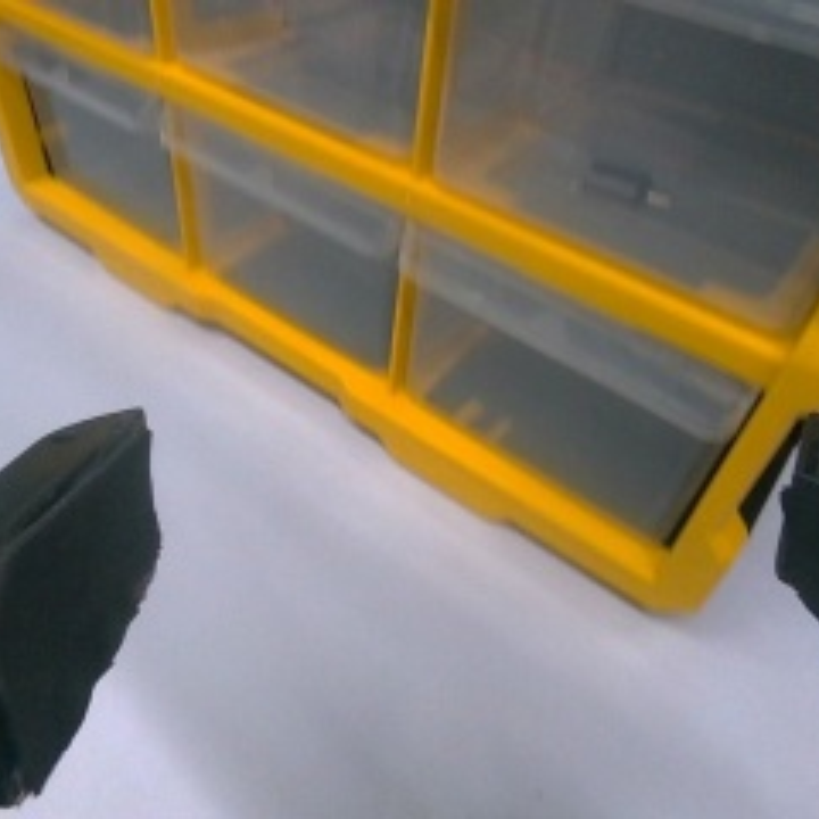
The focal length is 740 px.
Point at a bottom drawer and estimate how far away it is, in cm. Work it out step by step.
Position in the image: (602, 407)
Endpoints: (418, 321), (711, 467)
Apparent size = √((711 - 418)² + (467 - 321)²) = 327 px
Actual size ≈ 11.0 cm
Depth = focal length · actual size / apparent size = 740 · 11.0 / 327 = 24.9 cm
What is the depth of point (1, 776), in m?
0.066
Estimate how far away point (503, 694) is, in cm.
24.1
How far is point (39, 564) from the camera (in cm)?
6.9
